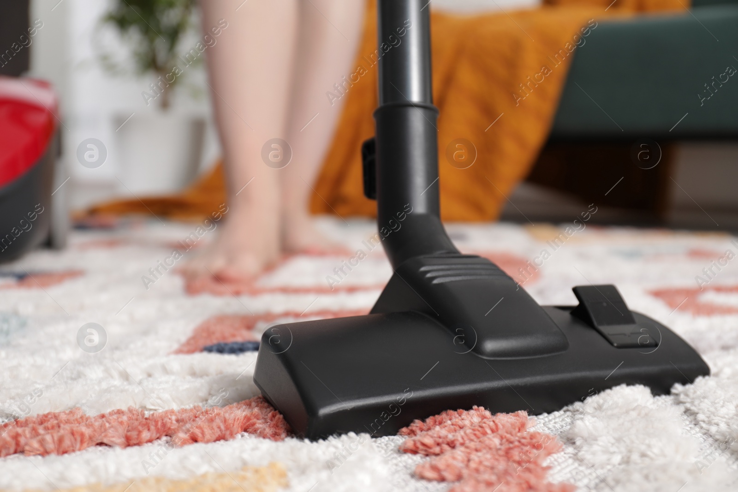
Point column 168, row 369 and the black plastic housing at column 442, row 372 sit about 18.1 cm from each other.
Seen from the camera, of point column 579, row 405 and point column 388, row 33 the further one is point column 388, row 33.
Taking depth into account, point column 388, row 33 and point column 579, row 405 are 27.1 cm apart.
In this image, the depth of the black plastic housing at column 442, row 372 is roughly 49.4 cm.
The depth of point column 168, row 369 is 55.9 cm.
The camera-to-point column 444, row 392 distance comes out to 48.9 cm.
